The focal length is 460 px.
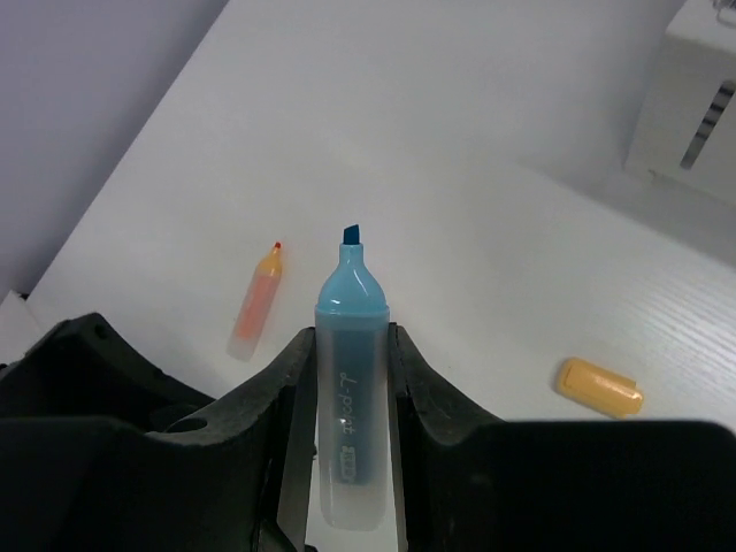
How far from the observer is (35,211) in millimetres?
502

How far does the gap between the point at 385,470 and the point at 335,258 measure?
0.236 meters

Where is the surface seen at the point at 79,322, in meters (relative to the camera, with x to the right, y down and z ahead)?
(-0.123, 0.018, 0.191)

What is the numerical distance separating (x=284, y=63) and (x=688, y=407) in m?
0.438

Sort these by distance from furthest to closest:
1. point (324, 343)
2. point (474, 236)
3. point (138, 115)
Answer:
1. point (138, 115)
2. point (474, 236)
3. point (324, 343)

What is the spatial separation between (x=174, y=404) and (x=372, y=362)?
108mm

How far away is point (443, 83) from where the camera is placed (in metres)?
0.375

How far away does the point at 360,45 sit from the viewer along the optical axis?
419mm

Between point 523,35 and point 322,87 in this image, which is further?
point 322,87

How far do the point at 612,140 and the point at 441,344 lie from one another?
184mm

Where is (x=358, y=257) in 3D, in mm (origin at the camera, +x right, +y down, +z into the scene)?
(-4, -7, 147)

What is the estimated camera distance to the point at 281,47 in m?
0.458

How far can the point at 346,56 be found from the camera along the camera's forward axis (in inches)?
16.59

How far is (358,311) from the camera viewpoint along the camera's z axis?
14.0 cm

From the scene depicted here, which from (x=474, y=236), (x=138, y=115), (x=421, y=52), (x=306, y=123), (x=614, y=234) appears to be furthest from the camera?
(x=138, y=115)

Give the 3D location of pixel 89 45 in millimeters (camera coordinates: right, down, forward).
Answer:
(-286, -238, 457)

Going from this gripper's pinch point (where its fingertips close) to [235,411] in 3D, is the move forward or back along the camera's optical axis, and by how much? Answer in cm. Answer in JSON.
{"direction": "back", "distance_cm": 6.7}

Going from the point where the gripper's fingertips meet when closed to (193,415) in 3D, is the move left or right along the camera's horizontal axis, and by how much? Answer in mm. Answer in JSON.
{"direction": "left", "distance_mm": 27}

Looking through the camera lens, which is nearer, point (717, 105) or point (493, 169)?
point (717, 105)

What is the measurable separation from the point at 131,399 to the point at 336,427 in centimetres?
10.2

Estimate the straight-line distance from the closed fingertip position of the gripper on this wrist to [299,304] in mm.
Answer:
231

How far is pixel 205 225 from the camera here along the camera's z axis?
0.436 m

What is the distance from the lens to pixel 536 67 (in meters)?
0.347

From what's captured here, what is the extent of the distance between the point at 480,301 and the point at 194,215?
290mm

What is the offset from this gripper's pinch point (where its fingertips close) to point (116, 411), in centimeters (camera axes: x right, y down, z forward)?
(-10.4, 3.8, 4.6)

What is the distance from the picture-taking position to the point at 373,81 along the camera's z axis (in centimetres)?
40.3
